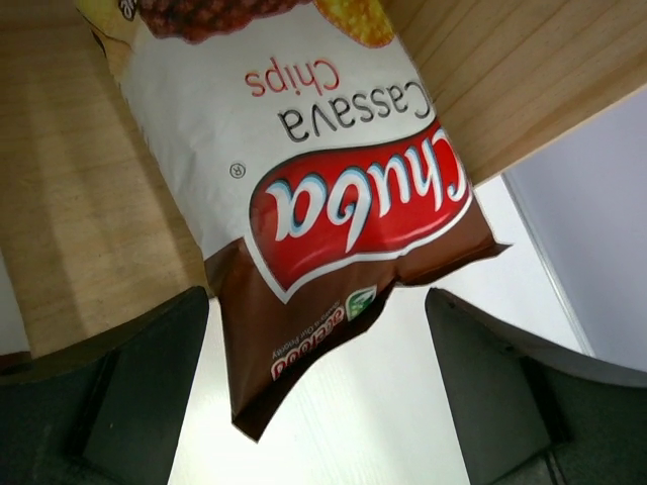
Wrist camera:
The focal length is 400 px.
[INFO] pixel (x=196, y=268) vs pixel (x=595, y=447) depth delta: 5.3 in
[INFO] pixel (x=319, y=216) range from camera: 5.8 in
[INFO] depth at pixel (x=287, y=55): 5.9 in
